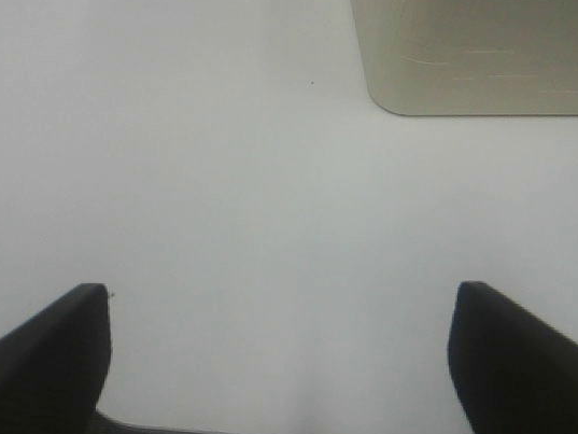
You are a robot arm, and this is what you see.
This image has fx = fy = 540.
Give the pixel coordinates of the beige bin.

(484, 39)

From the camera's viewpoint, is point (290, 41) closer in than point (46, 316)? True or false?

false

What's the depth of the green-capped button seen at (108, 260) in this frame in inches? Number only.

not in view

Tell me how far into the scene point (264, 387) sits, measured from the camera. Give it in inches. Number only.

12.0

